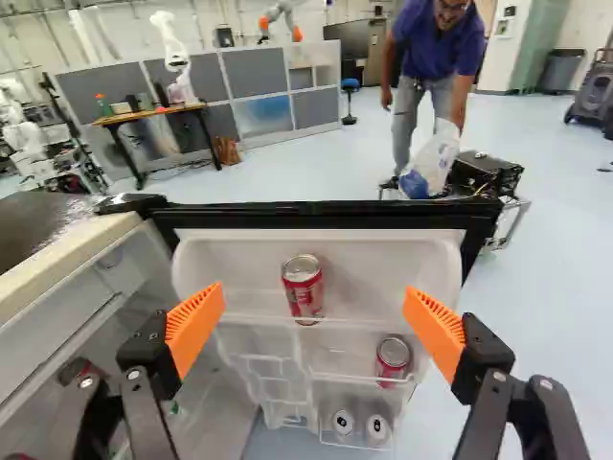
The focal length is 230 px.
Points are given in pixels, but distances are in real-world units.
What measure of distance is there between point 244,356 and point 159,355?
0.368 m

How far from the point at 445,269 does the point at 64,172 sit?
2.882 meters

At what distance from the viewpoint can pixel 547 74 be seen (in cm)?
450.3

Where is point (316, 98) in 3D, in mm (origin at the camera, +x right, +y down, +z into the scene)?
(14, -2193, 3534)

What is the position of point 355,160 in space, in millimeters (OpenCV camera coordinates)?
(476, -933, 2704)

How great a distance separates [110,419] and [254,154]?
3.452m

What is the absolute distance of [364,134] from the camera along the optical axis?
3507 mm

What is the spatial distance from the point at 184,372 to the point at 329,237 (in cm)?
19.9

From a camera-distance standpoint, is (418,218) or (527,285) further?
(527,285)

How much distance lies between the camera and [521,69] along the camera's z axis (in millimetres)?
4472

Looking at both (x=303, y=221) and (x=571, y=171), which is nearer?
(x=303, y=221)

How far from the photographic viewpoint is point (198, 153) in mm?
3003

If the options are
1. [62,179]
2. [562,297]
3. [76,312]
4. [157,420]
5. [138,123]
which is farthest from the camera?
[138,123]

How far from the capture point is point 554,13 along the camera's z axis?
3.989 m

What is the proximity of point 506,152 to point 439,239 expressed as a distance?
122.83 inches

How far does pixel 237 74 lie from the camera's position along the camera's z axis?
9.505 feet

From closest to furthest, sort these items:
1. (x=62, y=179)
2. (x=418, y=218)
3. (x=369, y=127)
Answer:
(x=418, y=218), (x=62, y=179), (x=369, y=127)

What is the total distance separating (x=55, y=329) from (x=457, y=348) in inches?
19.21

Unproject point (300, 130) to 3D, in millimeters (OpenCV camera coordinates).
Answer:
(-247, -1743, 3662)

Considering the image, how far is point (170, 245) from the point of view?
358 millimetres

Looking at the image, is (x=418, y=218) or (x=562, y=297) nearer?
(x=418, y=218)

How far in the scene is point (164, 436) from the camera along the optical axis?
0.259ft

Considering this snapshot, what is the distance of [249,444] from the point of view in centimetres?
70.9
